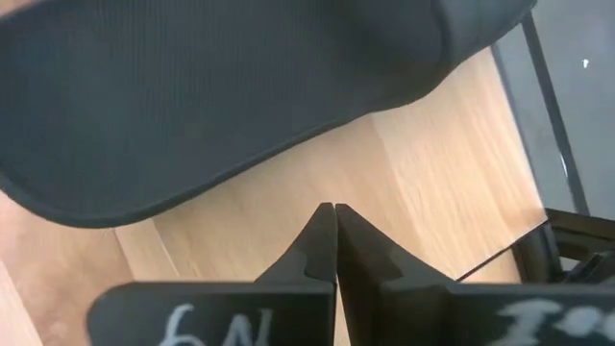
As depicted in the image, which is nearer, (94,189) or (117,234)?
(94,189)

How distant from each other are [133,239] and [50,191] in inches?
3.19

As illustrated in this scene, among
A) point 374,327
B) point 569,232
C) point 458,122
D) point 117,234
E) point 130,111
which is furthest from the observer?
point 569,232

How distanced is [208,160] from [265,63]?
4.4 cm

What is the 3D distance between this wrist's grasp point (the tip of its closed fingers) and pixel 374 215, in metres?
0.070

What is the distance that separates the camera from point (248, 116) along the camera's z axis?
120mm

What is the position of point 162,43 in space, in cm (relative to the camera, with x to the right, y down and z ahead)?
(-5.2, -4.6, 11.2)

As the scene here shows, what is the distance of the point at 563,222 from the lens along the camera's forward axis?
0.243 meters

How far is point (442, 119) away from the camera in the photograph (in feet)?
0.643

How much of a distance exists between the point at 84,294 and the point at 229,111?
0.444 feet

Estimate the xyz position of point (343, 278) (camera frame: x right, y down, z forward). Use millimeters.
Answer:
(10, 30, 89)

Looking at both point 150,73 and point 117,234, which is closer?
point 150,73

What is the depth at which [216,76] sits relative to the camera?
117mm

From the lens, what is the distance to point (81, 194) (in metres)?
0.102

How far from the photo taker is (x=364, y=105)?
134 millimetres

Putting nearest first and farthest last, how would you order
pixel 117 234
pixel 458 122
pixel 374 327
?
pixel 374 327, pixel 117 234, pixel 458 122

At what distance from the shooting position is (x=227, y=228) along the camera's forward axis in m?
0.188

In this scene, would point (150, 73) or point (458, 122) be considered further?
point (458, 122)

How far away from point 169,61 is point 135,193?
48mm

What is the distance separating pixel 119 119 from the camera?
108 millimetres

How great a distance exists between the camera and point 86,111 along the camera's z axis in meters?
0.106

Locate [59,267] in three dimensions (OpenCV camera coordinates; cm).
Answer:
(-13.0, 5.0, 16.3)

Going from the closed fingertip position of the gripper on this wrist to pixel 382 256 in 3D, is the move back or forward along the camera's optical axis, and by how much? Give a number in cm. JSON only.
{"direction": "back", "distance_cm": 3.9}

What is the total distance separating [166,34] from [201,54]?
1.3cm

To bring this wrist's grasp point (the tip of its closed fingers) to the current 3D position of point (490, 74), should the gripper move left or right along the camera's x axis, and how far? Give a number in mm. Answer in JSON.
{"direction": "right", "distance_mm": 107}

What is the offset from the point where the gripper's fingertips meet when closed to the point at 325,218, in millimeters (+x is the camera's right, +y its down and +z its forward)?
(-5, -5, -17)

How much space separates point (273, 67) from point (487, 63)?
0.499ft
